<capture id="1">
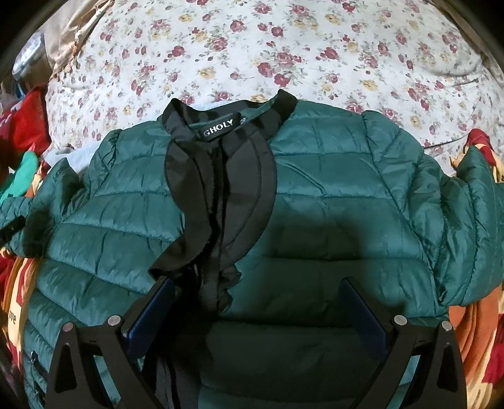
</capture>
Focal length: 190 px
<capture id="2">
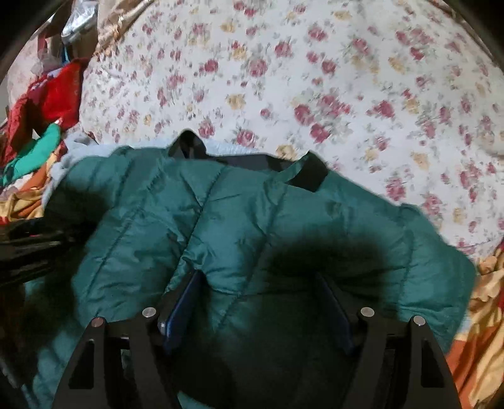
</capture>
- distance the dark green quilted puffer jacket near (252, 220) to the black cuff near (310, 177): 7.8 cm
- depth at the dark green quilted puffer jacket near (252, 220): 12.4 cm
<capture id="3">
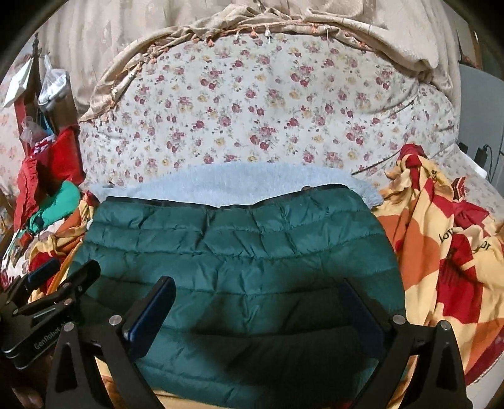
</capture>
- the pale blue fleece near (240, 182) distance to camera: 44.7 cm
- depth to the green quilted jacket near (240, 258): 20.8 cm
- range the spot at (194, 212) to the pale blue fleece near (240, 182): 20.5 cm
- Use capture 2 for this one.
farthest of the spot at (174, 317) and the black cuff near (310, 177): the black cuff near (310, 177)
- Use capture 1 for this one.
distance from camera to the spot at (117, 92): 26.6 cm
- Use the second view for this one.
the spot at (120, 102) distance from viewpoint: 30.8 cm
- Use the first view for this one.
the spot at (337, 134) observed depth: 17.3 cm
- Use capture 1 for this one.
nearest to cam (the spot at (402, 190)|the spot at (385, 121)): the spot at (402, 190)
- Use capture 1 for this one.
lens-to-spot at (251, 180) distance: 16.6 cm
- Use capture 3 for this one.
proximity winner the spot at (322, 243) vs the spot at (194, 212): the spot at (322, 243)
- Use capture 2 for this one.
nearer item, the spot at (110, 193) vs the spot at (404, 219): the spot at (404, 219)
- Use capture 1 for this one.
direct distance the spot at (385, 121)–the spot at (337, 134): 6.9 cm
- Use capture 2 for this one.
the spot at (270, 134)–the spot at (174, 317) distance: 21.9 cm
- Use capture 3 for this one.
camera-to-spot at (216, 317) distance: 15.6 cm
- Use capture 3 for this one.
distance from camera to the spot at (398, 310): 13.5 cm
